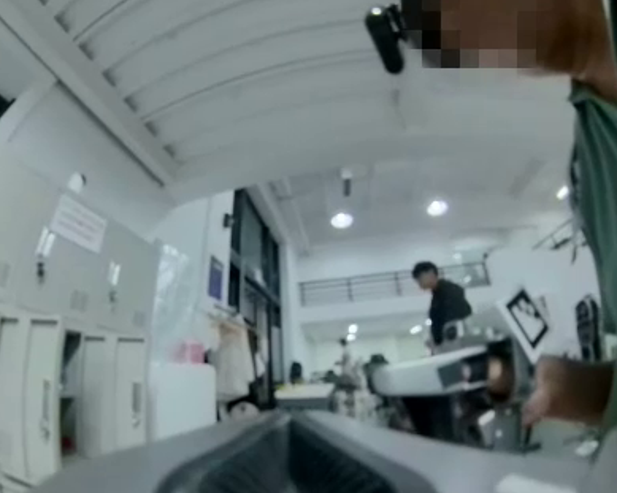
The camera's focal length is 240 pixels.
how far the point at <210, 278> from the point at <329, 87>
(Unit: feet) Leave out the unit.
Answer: 6.4
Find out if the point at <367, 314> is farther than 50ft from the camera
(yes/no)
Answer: No.
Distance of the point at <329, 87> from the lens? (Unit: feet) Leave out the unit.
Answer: 4.8
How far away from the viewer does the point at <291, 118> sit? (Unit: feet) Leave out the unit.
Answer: 5.3
